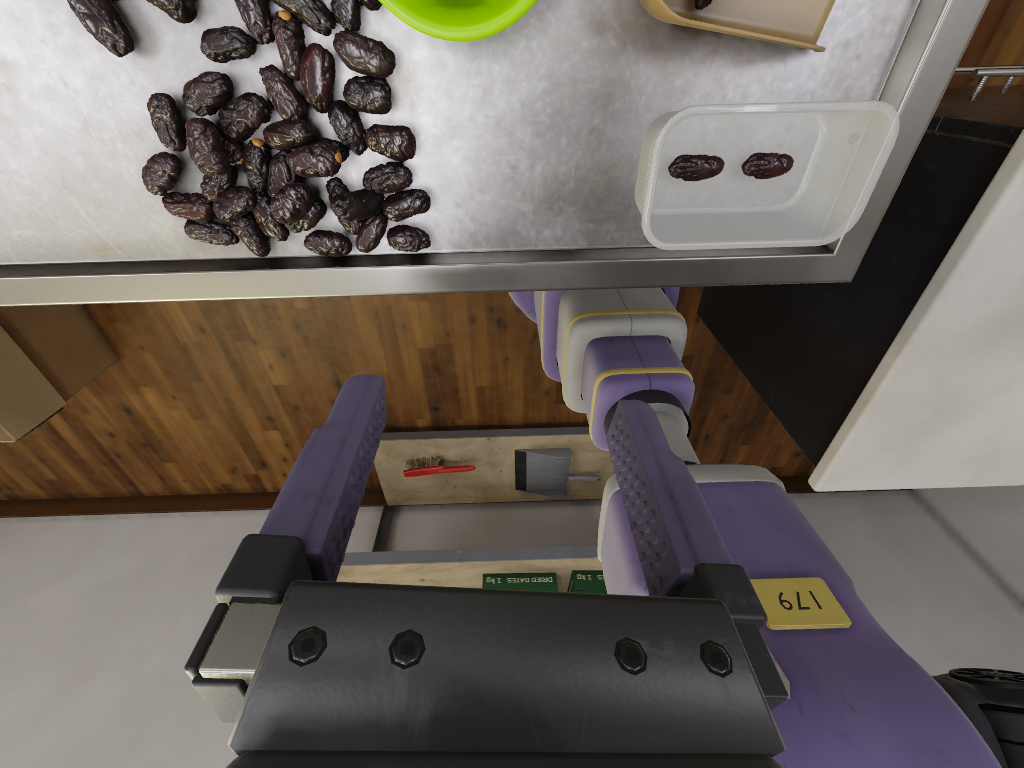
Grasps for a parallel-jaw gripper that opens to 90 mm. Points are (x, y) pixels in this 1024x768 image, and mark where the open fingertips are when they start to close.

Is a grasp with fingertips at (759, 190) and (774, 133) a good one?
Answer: Yes

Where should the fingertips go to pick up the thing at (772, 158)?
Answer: [[754, 187], [768, 136]]

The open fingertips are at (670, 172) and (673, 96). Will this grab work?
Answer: No

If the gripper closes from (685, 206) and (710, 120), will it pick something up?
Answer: Yes

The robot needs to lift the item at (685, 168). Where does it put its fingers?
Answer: [[685, 191], [697, 137]]

